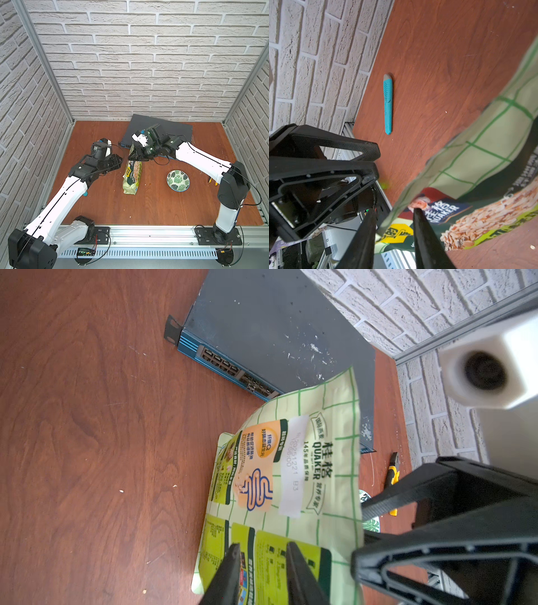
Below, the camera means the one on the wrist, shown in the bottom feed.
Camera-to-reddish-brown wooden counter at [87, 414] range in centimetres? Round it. approx. 21 cm
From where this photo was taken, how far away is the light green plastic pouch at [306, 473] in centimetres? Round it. approx. 13 cm
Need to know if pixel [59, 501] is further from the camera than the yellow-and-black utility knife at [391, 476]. no
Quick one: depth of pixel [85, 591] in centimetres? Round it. approx. 19 cm
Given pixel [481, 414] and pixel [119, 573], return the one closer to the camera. pixel [481, 414]
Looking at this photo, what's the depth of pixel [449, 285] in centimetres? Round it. approx. 47 cm
